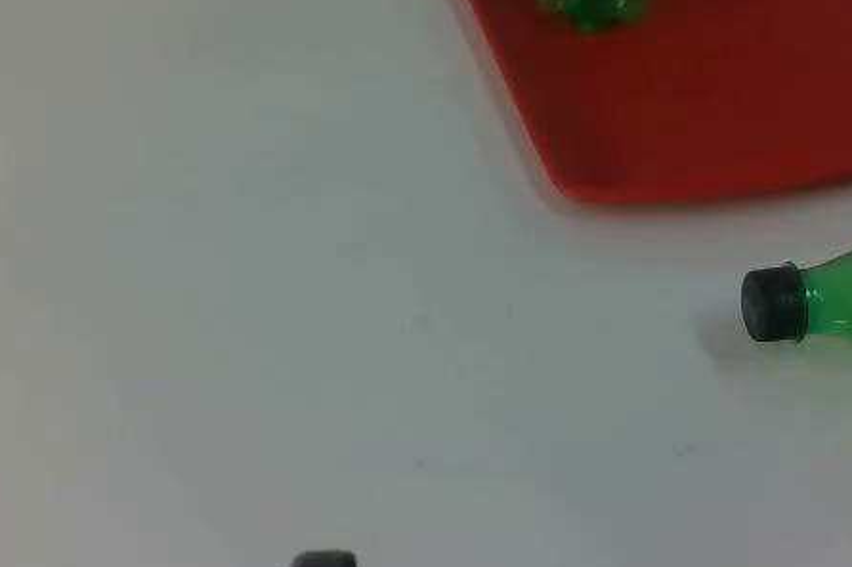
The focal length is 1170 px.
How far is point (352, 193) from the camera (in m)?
0.557
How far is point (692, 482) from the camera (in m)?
0.448
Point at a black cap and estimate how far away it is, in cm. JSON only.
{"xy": [774, 293], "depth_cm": 45.5}
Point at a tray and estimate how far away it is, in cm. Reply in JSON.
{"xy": [812, 44], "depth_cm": 60.3}
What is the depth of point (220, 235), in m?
0.545
